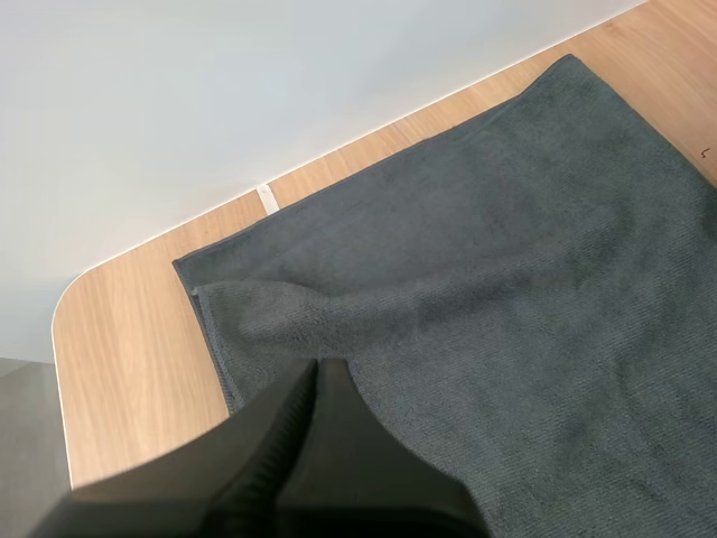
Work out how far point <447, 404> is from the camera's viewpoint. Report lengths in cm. 29.0 cm
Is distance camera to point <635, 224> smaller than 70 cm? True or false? True
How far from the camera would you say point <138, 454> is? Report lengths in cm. 32.2 cm
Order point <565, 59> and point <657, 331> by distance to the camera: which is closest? Point <657, 331>
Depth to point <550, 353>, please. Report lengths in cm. 28.7 cm
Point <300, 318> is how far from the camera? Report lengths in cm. 30.4 cm
